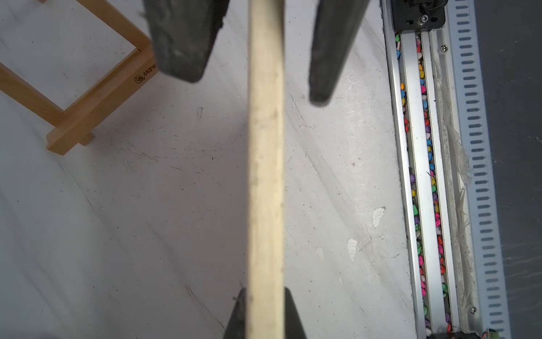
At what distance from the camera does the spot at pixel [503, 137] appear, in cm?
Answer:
Approximately 36.1 cm.
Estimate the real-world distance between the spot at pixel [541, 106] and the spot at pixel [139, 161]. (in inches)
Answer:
That's roughly 23.4 in.
